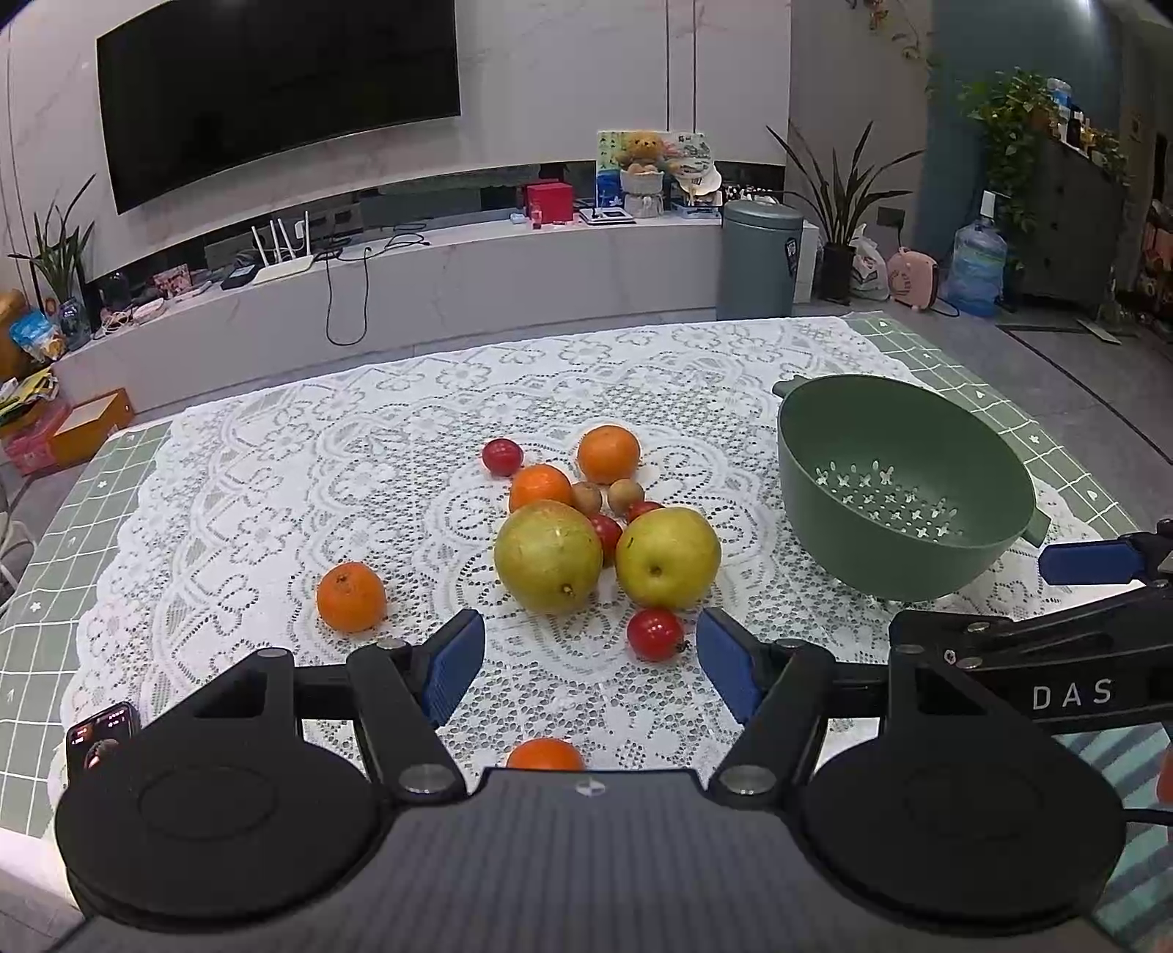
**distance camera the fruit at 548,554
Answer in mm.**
298 millimetres.

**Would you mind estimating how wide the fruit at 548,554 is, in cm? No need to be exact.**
6 centimetres.

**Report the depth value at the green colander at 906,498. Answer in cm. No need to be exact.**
40 centimetres.

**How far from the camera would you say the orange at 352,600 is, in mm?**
303 millimetres.

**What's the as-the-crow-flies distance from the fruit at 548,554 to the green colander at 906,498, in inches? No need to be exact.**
12 inches.

